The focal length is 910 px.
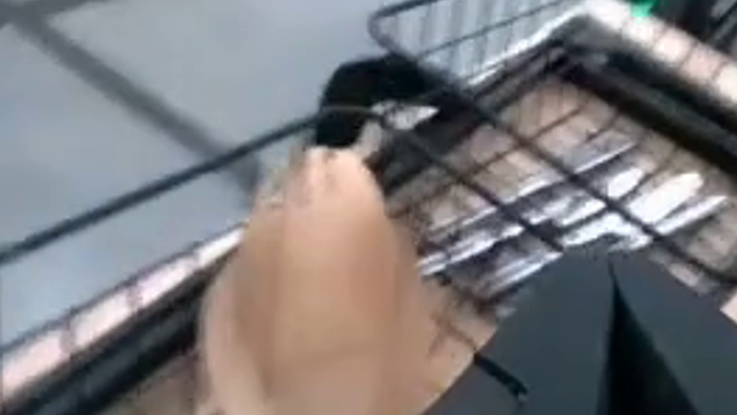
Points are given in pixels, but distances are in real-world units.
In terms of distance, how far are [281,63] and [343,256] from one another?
6.182ft

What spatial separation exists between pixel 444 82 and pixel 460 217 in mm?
92

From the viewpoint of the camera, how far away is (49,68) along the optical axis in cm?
197.9

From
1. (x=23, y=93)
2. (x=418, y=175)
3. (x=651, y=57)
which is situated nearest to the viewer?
(x=418, y=175)

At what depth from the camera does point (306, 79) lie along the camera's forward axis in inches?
85.37

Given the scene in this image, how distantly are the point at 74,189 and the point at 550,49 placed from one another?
4.065 ft

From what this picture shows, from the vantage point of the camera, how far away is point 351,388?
0.337 m

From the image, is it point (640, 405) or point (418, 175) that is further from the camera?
point (418, 175)

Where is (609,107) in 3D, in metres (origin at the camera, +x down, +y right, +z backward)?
(-0.076, 0.186, -0.677)

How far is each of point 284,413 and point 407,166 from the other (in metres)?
0.250

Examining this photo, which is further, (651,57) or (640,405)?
(651,57)

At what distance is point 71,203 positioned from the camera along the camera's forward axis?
66.99 inches

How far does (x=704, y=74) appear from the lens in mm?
718

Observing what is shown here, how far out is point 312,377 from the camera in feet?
1.088

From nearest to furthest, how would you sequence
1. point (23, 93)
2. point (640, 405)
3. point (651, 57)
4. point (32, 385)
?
1. point (640, 405)
2. point (32, 385)
3. point (651, 57)
4. point (23, 93)

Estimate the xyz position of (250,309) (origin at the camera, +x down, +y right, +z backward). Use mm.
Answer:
(37, -42, -352)

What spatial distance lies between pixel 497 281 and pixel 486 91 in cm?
17.0

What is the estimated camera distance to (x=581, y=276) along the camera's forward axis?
9.5cm

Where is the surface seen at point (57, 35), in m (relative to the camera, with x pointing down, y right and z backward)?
(-0.376, -0.659, -2.074)

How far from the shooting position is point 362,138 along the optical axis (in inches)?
22.68

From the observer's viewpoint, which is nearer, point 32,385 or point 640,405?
point 640,405

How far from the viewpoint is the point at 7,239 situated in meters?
1.611

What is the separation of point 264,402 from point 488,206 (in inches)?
10.04
